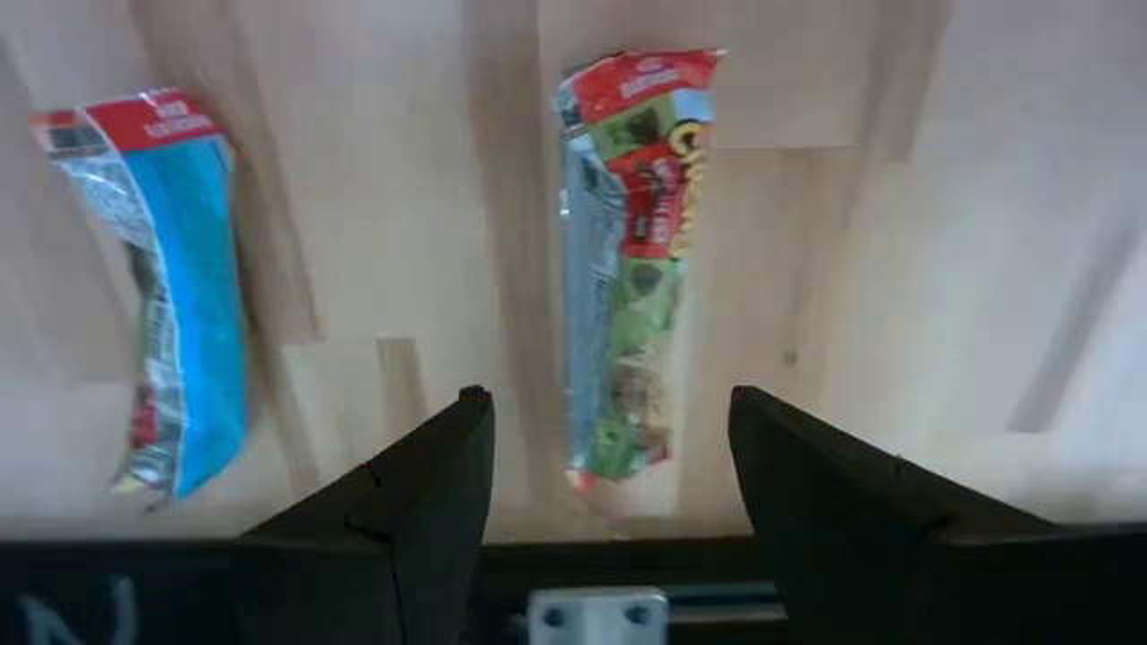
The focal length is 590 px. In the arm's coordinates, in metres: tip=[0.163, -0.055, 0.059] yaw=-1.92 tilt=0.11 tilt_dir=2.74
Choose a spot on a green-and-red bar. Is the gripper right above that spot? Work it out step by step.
Green-and-red bar: pixel (626, 269)
Going straight down, the gripper lands at: (613, 312)
Offset right in the image ≈ 0.002 m
Offset up in the image ≈ 0.011 m
Image right, in the arm's axes = (cos(yaw), sin(yaw)) = (cos(-1.92), sin(-1.92)) = (-0.342, -0.940)
Image up, in the arm's axes = (-sin(yaw), cos(yaw)) = (0.940, -0.342)
Move = offset right × image right + offset up × image up = 0.002 × (-0.342, -0.940) + 0.011 × (0.940, -0.342) = (0.010, -0.006) m
Target = tip + move = (0.163, -0.055) + (0.010, -0.006) = (0.173, -0.061) m
Distance to move = √(0.010² + (-0.006)²) = 0.012 m
Lined up (within 0.02 m)? 0.012 < 0.02, so yes
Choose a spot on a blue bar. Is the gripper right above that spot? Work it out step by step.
Blue bar: pixel (171, 285)
Going straight down, the gripper lands at: (613, 312)
Offset right in the image ≈ -0.109 m
Offset up in the image ≈ 0.009 m
Image right, in the arm's axes = (cos(yaw), sin(yaw)) = (cos(-1.92), sin(-1.92)) = (-0.342, -0.940)
Image up, in the arm's axes = (-sin(yaw), cos(yaw)) = (0.940, -0.342)
Move = offset right × image right + offset up × image up = -0.109 × (-0.342, -0.940) + 0.009 × (0.940, -0.342) = (0.046, 0.099) m
Target = tip + move = (0.163, -0.055) + (0.046, 0.099) = (0.209, 0.044) m
Distance to move = √(0.046² + 0.099²) = 0.109 m
Lined up (within 0.02 m)? 0.109 ≥ 0.02, so no
